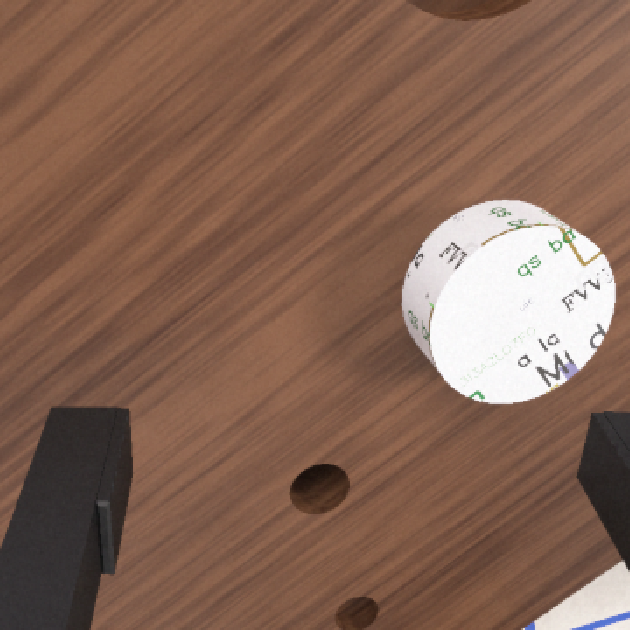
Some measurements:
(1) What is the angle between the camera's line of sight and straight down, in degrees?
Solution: 30°.
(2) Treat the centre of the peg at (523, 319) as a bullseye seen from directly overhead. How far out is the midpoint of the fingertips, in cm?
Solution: 3.6 cm.
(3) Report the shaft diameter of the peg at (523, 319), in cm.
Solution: 3.3 cm.
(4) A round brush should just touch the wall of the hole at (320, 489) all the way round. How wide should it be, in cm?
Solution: 1.2 cm.
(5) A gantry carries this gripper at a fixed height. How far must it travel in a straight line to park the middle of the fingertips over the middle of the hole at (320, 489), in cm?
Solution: 3.6 cm.
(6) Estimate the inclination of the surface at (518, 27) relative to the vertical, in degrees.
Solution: 90°.
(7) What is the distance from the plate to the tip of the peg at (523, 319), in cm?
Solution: 1.3 cm.
